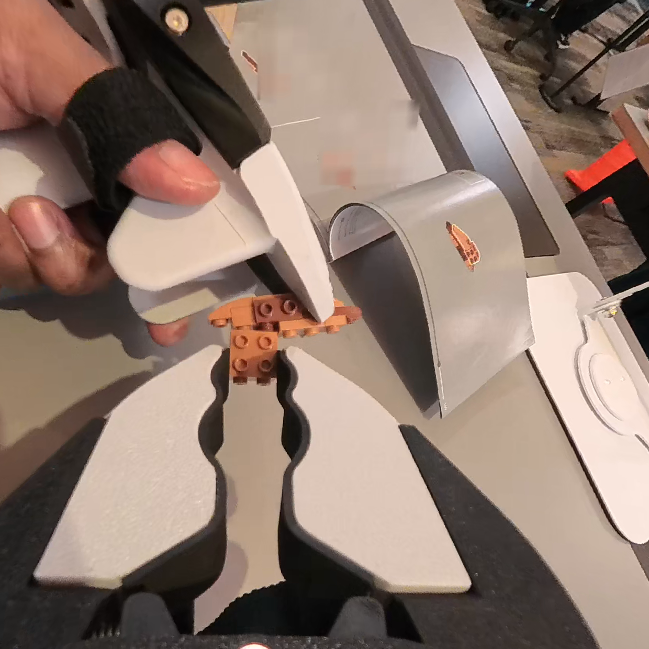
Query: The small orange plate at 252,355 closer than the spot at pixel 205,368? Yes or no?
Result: no
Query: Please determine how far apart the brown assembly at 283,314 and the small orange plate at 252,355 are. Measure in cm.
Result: Just about 1.9 cm.
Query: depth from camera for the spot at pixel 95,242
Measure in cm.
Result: Maybe 14.7 cm.
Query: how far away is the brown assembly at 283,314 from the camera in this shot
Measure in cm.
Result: Around 14.7 cm.
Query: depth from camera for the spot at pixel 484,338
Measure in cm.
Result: The spot at pixel 484,338 sits about 30.2 cm away.
